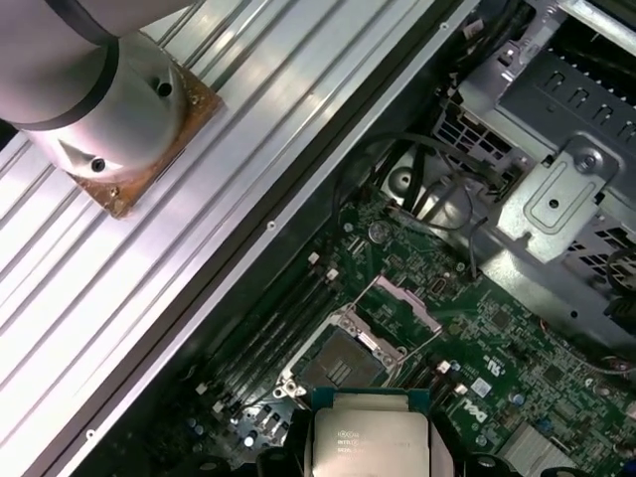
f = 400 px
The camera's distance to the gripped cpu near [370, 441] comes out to 149 millimeters.
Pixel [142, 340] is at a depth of 198 millimeters.
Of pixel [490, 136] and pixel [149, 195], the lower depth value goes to pixel [490, 136].
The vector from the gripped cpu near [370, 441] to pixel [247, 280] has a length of 151 millimeters.
